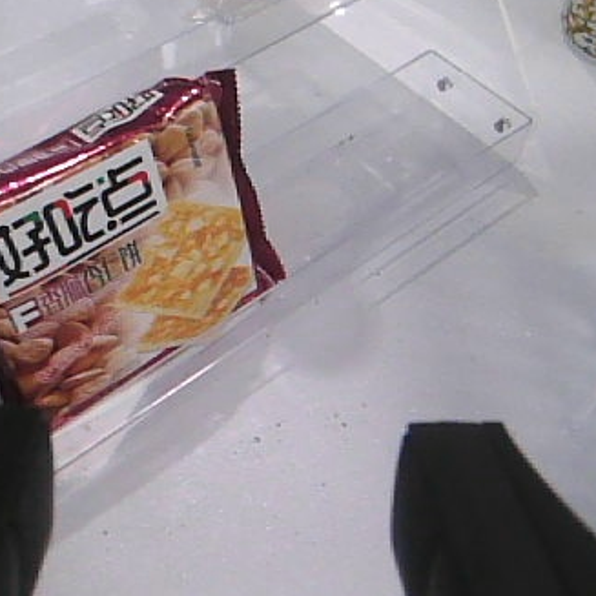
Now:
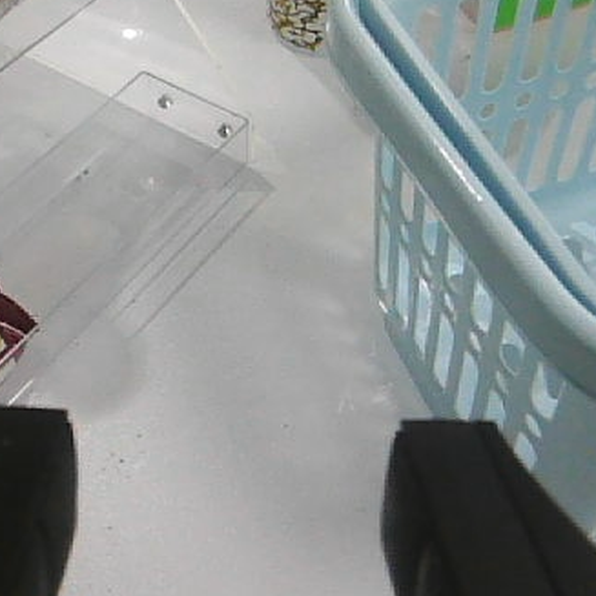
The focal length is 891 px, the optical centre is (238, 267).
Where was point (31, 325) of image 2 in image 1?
[282, 274]
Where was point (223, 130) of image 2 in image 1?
[499, 124]
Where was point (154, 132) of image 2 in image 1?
[423, 112]
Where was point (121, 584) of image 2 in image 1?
[326, 541]
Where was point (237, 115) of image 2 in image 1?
[521, 113]
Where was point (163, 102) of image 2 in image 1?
[442, 85]
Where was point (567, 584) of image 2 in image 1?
on the gripper
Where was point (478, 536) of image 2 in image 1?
on the gripper
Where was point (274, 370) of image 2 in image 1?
[510, 376]
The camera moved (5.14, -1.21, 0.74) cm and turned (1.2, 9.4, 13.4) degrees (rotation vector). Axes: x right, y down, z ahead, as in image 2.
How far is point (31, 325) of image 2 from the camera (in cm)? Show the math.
Match in image 1: (282, 274)
Lens distortion: small
Without the rotation = (282, 274) rotated by (-1.2, -9.4, -13.4) degrees = (139, 299)
Disparity in x = 139 - 31 = 108 px
Pixels from centre = 139 - 238 = -99 px
Depth = (focal length * move right - pixels from centre * move ahead) / disparity = (891 * 5.14 - (-99) * 0.74) / 108 = (4579.74 - (-73.26)) / 108 = 4653 / 108 = 43.1 cm
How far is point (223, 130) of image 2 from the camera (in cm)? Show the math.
Match in image 1: (499, 124)
Lens distortion: small
Without the rotation = (499, 124) rotated by (-1.2, -9.4, -13.4) degrees = (311, 109)
Disparity in x = 311 - 223 = 88 px
Pixels from centre = 311 - 238 = 73 px
Depth = (focal length * move right - pixels from centre * move ahead) / disparity = (891 * 5.14 - 73 * 0.74) / 88 = (4579.74 - 54.02) / 88 = 4525.72 / 88 = 51.4 cm
